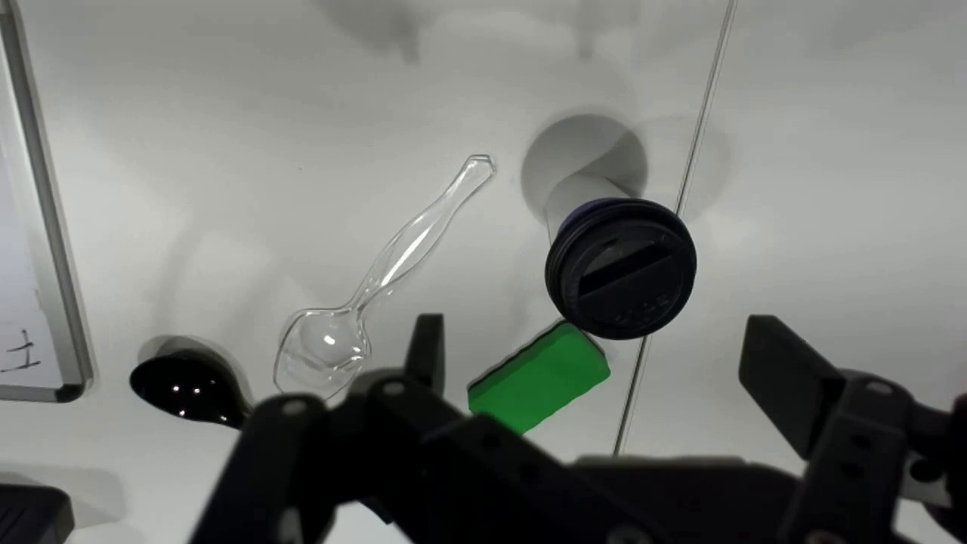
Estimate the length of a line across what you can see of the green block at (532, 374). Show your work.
Actual size ≈ 5.8 cm
Endpoints: (516, 352), (558, 410)
Size in the image = √((558 − 516)² + (410 − 352)²) = 72 px
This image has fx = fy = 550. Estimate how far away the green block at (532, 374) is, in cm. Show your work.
Depth = focal length × actual size / size in the image = 550 × 5.8 / 72 = 44.3 cm
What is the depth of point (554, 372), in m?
0.417
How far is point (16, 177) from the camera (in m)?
0.327
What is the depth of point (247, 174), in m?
0.346
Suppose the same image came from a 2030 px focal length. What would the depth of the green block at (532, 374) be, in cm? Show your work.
Depth = focal length × actual size / size in the image = 2030 × 5.8 / 72 = 163.5 cm
